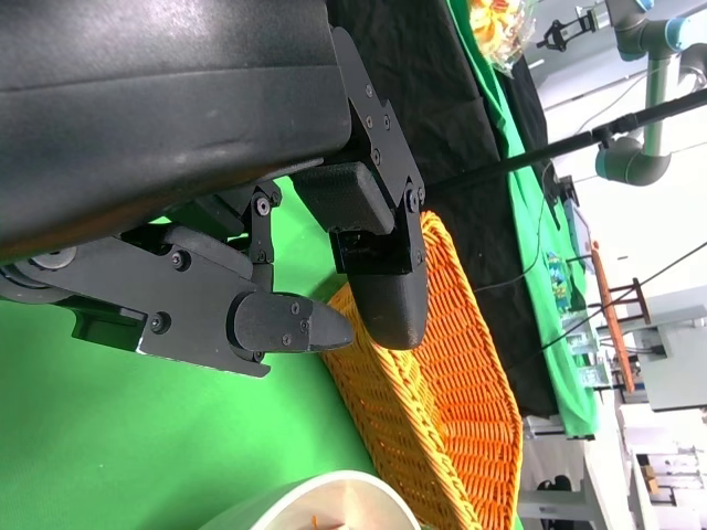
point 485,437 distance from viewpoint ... 486 mm.
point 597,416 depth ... 1005 mm.
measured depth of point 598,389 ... 1042 mm.
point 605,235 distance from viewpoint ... 1842 mm.
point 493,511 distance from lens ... 408 mm.
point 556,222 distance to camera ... 1135 mm.
